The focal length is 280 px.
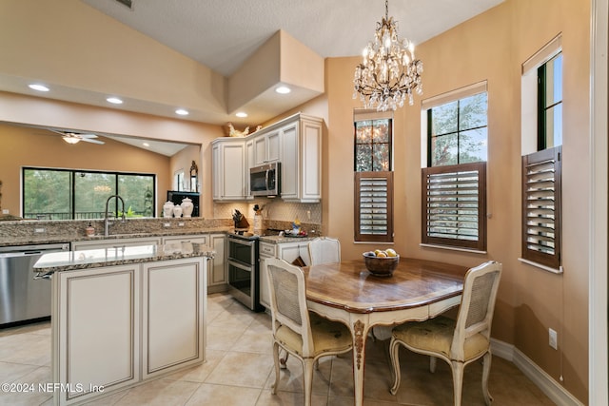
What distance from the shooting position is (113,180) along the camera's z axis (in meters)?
6.18

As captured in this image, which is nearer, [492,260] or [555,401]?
[555,401]

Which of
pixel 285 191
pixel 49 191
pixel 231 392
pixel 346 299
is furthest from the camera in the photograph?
pixel 49 191

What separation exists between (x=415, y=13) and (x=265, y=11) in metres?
1.56

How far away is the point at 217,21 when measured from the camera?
3.26 meters

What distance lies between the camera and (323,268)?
99.8 inches

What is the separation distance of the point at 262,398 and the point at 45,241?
3.10 m

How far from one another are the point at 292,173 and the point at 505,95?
2334 millimetres

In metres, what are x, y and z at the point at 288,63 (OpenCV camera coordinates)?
(-0.19, -1.66, 3.36)

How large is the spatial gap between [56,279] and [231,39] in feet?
10.4

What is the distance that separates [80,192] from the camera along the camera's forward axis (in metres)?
5.71

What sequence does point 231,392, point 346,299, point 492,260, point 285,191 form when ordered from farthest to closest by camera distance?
point 285,191 → point 492,260 → point 231,392 → point 346,299

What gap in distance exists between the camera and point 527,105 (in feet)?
7.81

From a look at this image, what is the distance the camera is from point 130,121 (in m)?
4.29

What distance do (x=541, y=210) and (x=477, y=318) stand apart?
3.33 feet

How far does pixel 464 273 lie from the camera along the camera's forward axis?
237cm

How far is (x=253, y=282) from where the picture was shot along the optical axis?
3592mm

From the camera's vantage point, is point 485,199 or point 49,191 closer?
point 485,199

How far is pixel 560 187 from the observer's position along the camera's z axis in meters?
1.98

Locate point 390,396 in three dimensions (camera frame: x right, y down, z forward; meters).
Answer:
(0.62, 1.38, 2.03)

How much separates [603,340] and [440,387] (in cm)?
196

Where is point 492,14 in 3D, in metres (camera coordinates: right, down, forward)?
(1.75, -1.75, 2.63)

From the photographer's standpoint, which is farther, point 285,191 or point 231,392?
point 285,191
